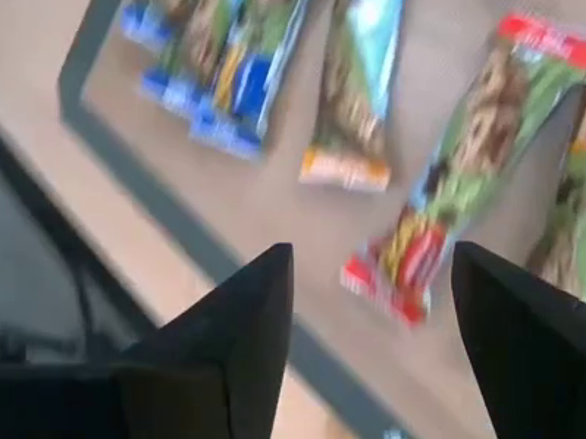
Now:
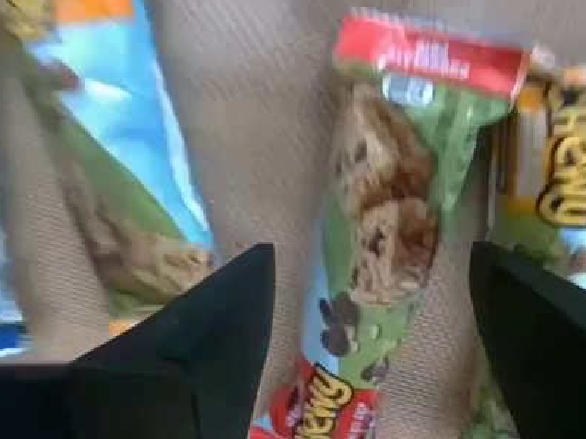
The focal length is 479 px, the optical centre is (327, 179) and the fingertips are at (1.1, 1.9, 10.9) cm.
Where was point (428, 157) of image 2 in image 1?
[523, 88]
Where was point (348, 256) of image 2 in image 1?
[457, 135]
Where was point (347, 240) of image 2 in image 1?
[459, 125]
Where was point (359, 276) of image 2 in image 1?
[458, 149]
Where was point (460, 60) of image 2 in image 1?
[568, 46]
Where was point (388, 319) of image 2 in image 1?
[466, 182]
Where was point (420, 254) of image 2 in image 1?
[500, 147]
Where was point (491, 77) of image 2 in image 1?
[583, 58]
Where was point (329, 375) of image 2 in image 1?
[417, 214]
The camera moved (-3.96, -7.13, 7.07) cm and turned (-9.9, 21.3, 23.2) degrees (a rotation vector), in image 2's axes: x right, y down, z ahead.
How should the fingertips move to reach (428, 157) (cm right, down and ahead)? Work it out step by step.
Same point in image 1: (523, 88)
Lens distortion: small
Without the rotation = (523, 88) rotated by (9.9, -21.3, -23.2) degrees = (278, -27)
Shift in y = -27 - 157 = -184 px
Pixels from centre = -27 - 179 = -206 px
Depth = (focal length * move down - pixels from centre * move ahead) / shift = (479 * (-7.13) - (-206) * 7.07) / (-184) = (-3415.27 - (-1456.42)) / (-184) = -1958.85 / (-184) = 10.6 cm
Right of the camera = (x - centre x) * depth / focal length = (428 - 327) * 10.6 / 479 = 2.2 cm
Down from the camera = (y - centre y) * depth / focal length = (157 - 179) * 10.6 / 479 = -0.5 cm
From the fingertips = (right, down, depth) - fingertips = (2.2, -0.5, 10.6) - (1.1, 1.9, 10.9) = (1.1, -2.4, -0.3) cm
Between the fingers? no
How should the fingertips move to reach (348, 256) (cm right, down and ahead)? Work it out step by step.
Same point in image 1: (457, 135)
Lens distortion: small
Without the rotation = (457, 135) rotated by (9.9, -21.3, -23.2) degrees = (236, 40)
Shift in y = 40 - 256 = -216 px
Pixels from centre = 40 - 179 = -139 px
Depth = (focal length * move down - pixels from centre * move ahead) / shift = (479 * (-7.13) - (-139) * 7.07) / (-216) = (-3415.27 - (-982.73)) / (-216) = -2432.54 / (-216) = 11.3 cm
Right of the camera = (x - centre x) * depth / focal length = (348 - 327) * 11.3 / 479 = 0.5 cm
Down from the camera = (y - centre y) * depth / focal length = (256 - 179) * 11.3 / 479 = 1.8 cm
From the fingertips = (right, down, depth) - fingertips = (0.5, 1.8, 11.3) - (1.1, 1.9, 10.9) = (-0.6, -0.1, 0.4) cm
Between the fingers? yes
